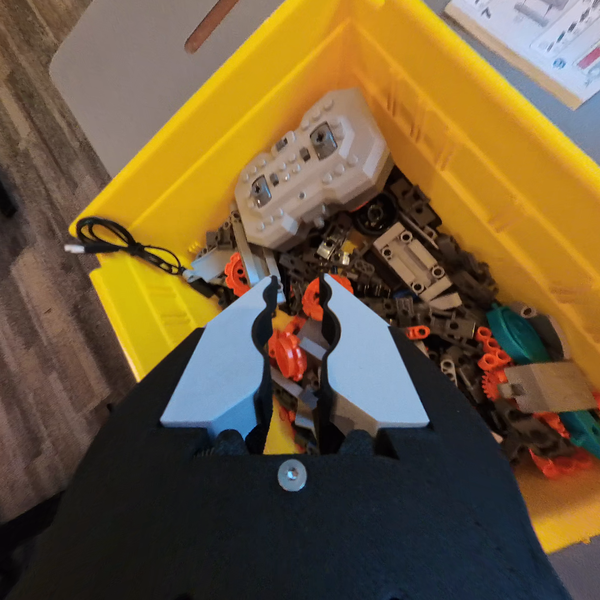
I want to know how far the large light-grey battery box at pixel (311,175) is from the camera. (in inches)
About 5.8 inches.
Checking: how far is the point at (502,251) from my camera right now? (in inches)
The depth is 5.6 inches.
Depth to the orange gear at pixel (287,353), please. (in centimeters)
Looks like 18.5 centimeters.
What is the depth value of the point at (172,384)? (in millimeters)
Close to 73 millimeters.
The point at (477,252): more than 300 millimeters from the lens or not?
No
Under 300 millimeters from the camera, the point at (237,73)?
Yes
